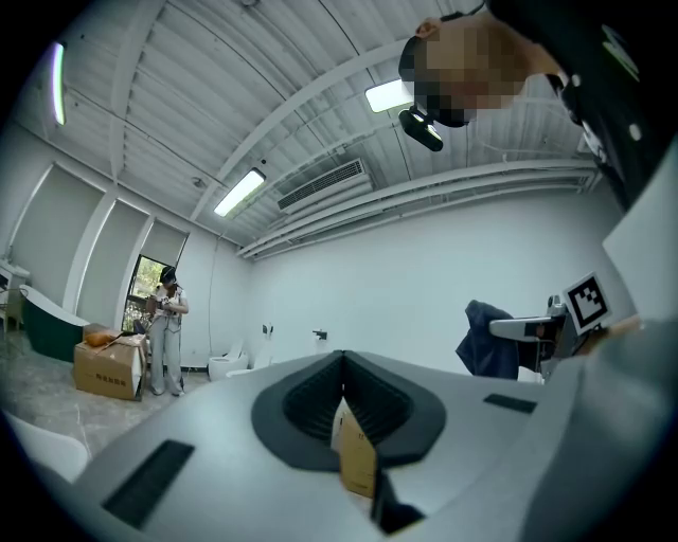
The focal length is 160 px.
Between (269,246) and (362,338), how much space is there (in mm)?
2191

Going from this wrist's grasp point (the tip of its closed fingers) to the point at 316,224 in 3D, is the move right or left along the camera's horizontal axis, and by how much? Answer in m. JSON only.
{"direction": "left", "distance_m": 0.350}

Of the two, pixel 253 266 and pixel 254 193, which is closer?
pixel 254 193

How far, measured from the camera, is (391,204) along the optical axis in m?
1.653

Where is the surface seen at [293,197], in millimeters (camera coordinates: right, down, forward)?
(-588, -941, 1849)

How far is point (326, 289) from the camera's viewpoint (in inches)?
84.71

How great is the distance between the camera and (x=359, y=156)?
58.78 inches

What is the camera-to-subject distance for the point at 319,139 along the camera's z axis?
4.305 ft

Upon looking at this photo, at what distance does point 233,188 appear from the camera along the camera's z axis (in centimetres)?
153.5

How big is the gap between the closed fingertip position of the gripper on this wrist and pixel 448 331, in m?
1.617

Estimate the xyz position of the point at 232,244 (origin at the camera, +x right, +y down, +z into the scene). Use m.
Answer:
(-2.361, -0.624, 3.073)

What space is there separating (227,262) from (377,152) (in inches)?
130.14

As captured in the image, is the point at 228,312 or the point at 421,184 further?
the point at 228,312

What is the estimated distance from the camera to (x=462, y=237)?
1.454m

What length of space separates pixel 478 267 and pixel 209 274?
4.103 m

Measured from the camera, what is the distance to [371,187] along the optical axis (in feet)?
5.148

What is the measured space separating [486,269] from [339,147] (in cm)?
189.2

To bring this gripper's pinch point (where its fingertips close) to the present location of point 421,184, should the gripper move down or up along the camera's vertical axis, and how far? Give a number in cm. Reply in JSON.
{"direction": "up", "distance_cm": 91.5}

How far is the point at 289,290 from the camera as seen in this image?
2523 millimetres

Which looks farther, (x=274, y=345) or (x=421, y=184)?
(x=274, y=345)

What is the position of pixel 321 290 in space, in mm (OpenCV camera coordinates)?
(-270, 250, 2189)

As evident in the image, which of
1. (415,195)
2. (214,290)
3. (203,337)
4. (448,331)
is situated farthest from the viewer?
(214,290)

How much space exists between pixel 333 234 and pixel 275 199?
99.9cm

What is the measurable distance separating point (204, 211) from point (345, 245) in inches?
103.60

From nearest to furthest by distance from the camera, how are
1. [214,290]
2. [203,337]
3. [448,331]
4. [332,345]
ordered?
[448,331], [332,345], [203,337], [214,290]

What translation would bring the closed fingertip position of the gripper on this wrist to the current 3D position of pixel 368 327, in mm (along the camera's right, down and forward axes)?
(290, 556, 1590)

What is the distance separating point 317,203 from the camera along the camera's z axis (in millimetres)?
1917
